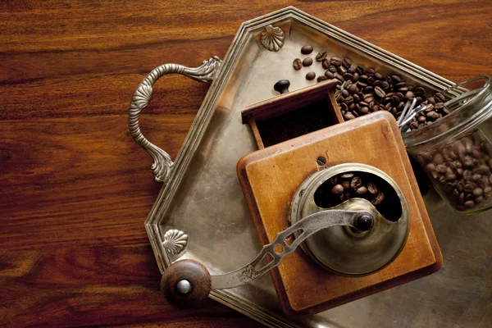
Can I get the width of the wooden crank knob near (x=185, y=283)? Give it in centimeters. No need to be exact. 3 centimeters
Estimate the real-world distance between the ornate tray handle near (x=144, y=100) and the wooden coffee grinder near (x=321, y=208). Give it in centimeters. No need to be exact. 20 centimeters
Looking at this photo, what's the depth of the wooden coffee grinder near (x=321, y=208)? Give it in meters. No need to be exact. 0.53 meters
